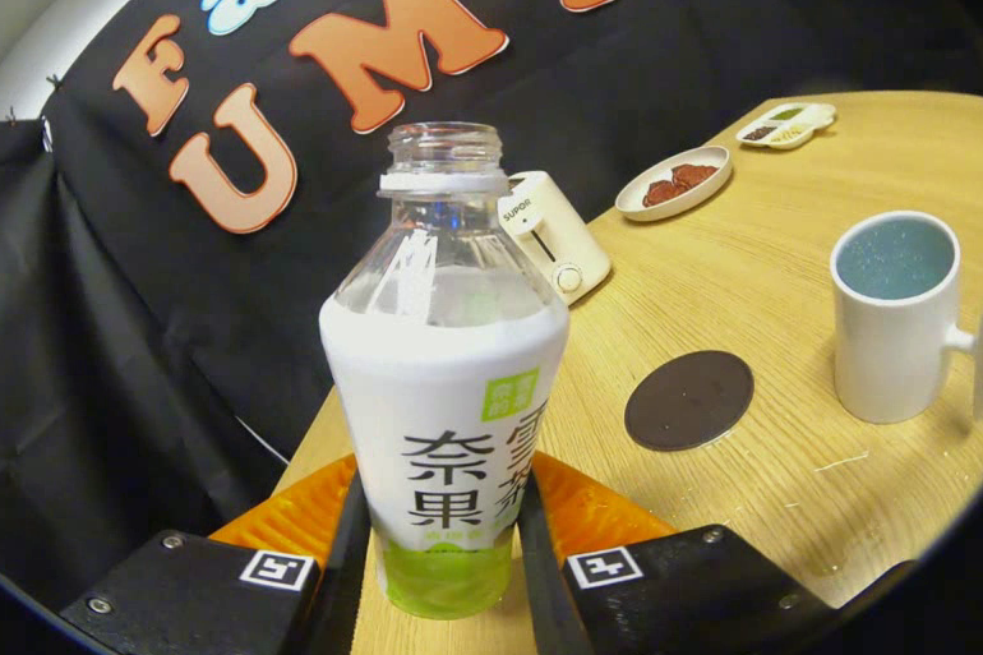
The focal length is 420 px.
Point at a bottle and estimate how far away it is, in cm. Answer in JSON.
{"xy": [442, 316], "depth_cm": 8.1}
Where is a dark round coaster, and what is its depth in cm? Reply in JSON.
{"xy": [686, 405], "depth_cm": 20.4}
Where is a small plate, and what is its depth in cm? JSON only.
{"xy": [704, 156], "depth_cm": 50.6}
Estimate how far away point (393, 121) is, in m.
0.644
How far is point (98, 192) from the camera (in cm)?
70.2
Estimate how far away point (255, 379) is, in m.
0.795
